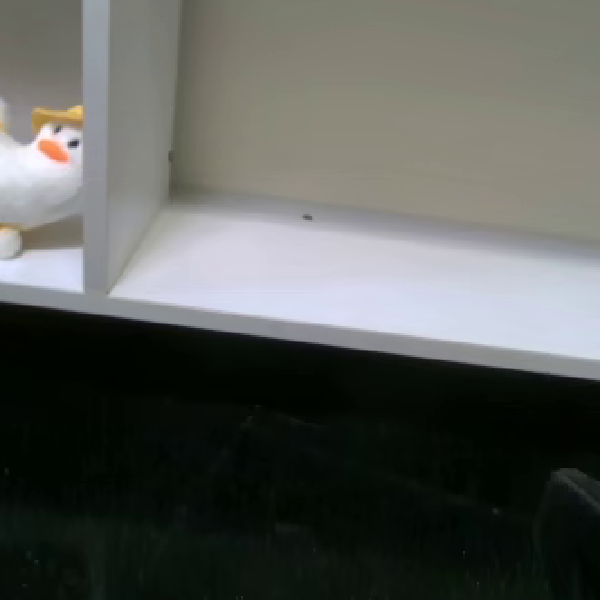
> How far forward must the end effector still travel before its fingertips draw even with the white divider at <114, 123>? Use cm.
21.5 cm
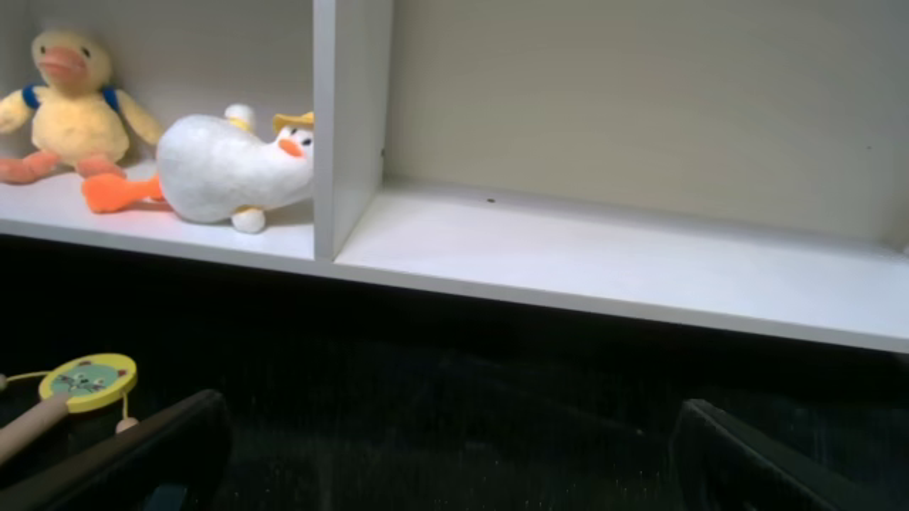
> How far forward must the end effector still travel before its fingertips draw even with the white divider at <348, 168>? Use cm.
23.7 cm
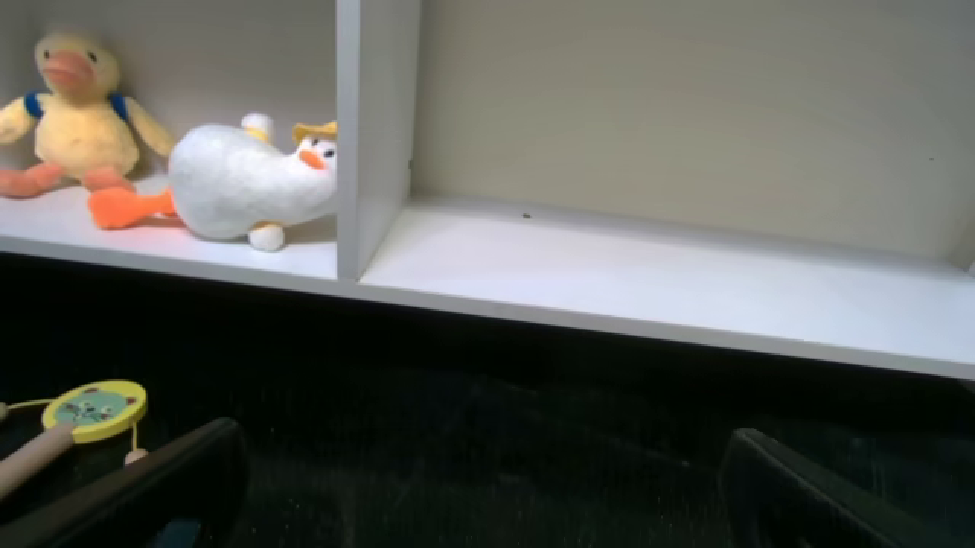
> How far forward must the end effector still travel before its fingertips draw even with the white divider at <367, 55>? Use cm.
23.2 cm
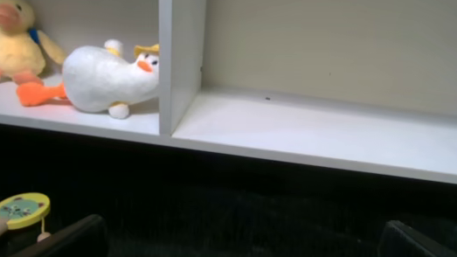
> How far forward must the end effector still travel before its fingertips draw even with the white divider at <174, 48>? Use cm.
21.5 cm
